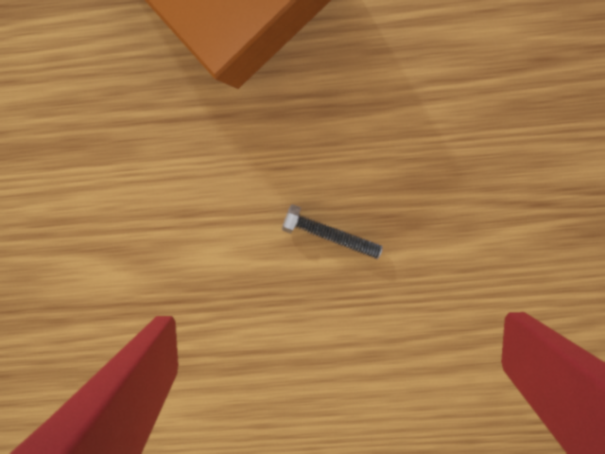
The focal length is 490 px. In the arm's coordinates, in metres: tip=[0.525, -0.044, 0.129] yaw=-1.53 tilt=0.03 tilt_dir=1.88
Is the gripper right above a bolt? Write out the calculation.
Bolt: pixel (330, 233)
Spot straight below the gripper: (334, 292)
Error right in the image: about -0.002 m
Error up in the image: about 0.021 m
Image right, in the arm's axes = (cos(yaw), sin(yaw)) = (cos(-1.53), sin(-1.53)) = (0.041, -0.999)
Image up, in the arm's axes = (-sin(yaw), cos(yaw)) = (0.999, 0.041)
Move = error right * image right + error up * image up = -0.002 * (0.041, -0.999) + 0.021 * (0.999, 0.041) = (0.021, 0.003) m
Goal = tip + move = (0.525, -0.044) + (0.021, 0.003) = (0.546, -0.041) m
Length of the move = sqrt(0.021^2 + 0.003^2) = 0.021 m
Lined up (within 0.02 m)? 0.021 >= 0.02, so no
